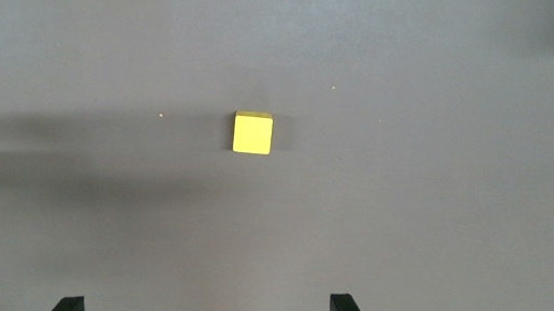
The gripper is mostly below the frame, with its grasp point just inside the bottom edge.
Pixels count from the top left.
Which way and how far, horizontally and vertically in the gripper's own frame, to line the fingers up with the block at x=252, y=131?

0.037 m right and 0.041 m up

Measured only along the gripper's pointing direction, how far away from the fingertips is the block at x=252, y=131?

0.396 m

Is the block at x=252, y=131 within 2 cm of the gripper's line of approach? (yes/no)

No

